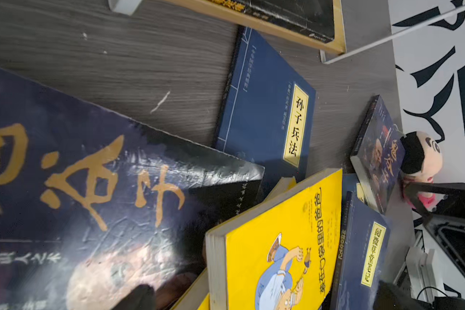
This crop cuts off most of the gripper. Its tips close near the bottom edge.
Estimate the left/right move needed to align the gripper with the yellow label at [299, 105]. Use inches. No need to be exact. Positive means right.
Answer:
2
The yellow label at [299, 105]: still ahead of the fingertips after they advance 20 inches in the direction they face? Yes or no?
Answer:
No
In the image, to point at the yellow label at [299, 105], up or down for the end effector?
Answer:
up
